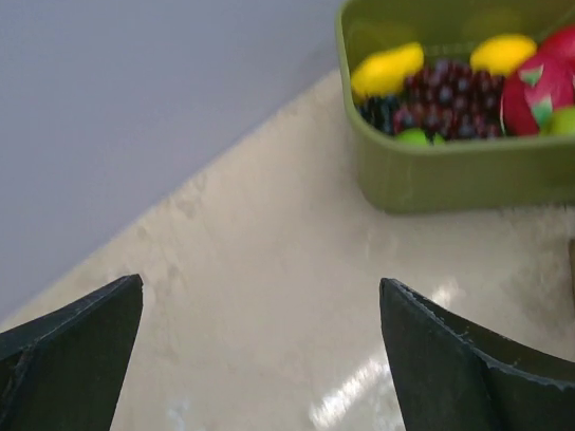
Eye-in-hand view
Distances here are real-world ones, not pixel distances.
From point (x=249, y=378), how far is point (x=73, y=72)?
=> ~14.7 in
Find the distance between point (x=279, y=335) and point (x=505, y=301).
=> ~10.4 in
distance point (x=107, y=187) and point (x=558, y=244)
=> ~22.2 in
Who's farther from the camera here, point (x=73, y=72) or point (x=279, y=335)?
=> point (x=279, y=335)
